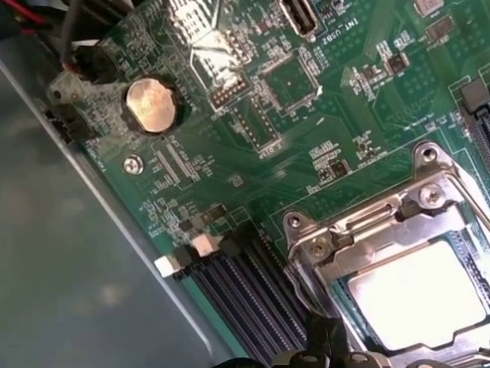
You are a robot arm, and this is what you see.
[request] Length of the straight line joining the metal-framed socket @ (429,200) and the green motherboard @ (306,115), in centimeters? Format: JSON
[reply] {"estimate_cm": 5.3}
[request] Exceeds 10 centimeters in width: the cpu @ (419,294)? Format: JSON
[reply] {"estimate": false}
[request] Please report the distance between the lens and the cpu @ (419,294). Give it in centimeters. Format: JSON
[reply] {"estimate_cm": 15.0}
